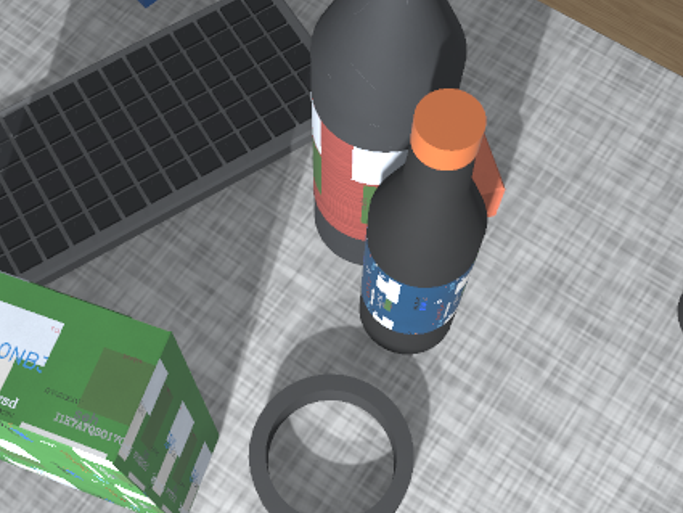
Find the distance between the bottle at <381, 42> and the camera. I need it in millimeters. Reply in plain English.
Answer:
429 millimetres from the camera.
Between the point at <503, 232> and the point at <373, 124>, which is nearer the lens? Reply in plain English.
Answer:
The point at <373, 124> is closer.
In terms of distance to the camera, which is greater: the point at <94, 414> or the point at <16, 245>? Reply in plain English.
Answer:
The point at <16, 245> is more distant.
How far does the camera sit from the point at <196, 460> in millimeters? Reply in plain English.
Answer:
The point at <196, 460> sits about 535 millimetres away.
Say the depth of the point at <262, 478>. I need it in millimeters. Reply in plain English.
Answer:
It's 547 millimetres away.
